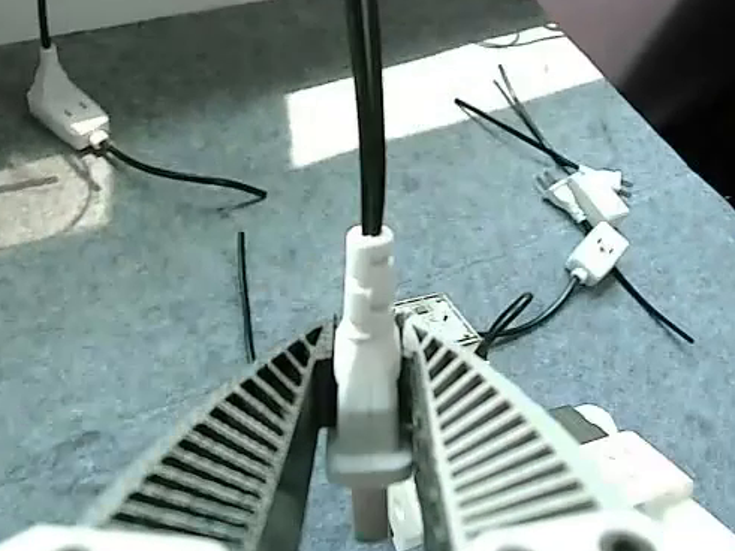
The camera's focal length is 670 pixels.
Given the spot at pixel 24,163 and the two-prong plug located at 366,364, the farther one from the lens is the spot at pixel 24,163.
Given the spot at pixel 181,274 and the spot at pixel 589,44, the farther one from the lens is the spot at pixel 589,44.
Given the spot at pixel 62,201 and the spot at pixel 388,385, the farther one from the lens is the spot at pixel 62,201.
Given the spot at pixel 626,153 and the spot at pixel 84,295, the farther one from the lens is the spot at pixel 626,153.
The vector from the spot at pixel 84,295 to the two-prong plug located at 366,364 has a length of 373 millimeters.
